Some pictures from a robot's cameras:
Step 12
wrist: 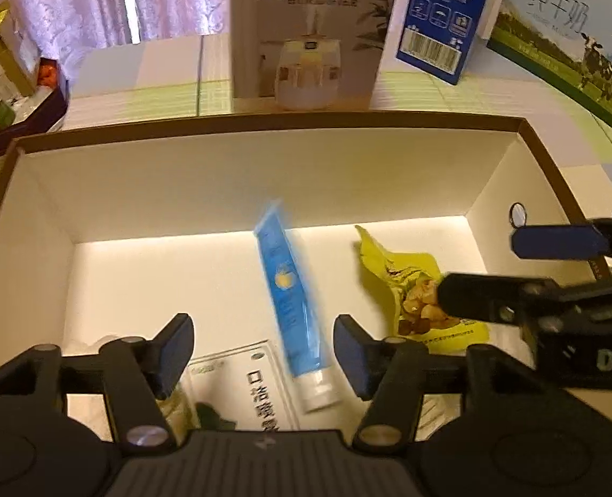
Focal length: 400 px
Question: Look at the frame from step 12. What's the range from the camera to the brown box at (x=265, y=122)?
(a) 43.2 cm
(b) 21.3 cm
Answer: (b) 21.3 cm

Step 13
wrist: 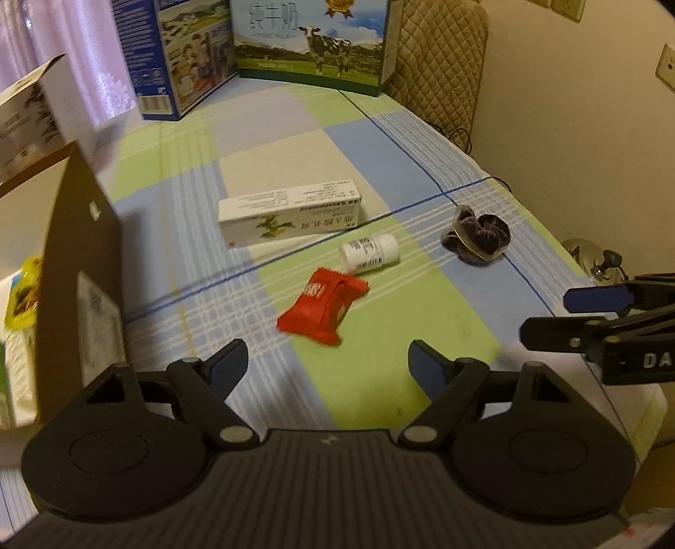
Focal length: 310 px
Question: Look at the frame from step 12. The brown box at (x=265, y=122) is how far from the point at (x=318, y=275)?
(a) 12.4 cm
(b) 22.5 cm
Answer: (a) 12.4 cm

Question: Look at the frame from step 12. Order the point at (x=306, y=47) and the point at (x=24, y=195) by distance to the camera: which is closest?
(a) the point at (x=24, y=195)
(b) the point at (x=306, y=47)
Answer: (a) the point at (x=24, y=195)

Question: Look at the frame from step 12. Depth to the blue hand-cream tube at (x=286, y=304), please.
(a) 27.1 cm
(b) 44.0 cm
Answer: (a) 27.1 cm

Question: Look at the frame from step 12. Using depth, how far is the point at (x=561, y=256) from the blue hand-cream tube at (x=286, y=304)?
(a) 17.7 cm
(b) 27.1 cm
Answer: (a) 17.7 cm

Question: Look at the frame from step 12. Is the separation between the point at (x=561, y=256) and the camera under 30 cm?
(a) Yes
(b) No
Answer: (a) Yes

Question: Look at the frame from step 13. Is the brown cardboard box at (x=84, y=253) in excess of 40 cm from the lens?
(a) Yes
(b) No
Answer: (b) No

